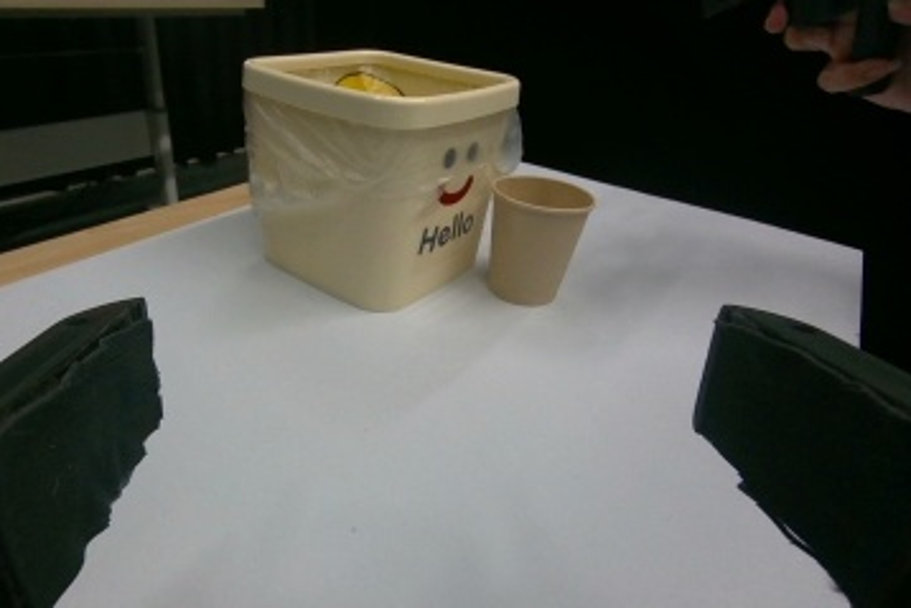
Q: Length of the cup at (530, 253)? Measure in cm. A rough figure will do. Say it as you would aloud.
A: Ten centimetres
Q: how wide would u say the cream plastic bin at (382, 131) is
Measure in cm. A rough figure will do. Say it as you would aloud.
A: Eighteen centimetres
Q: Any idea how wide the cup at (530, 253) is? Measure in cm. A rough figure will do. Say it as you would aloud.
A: Six centimetres
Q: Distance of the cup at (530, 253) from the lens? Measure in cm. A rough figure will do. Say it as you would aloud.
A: Thirty-nine centimetres
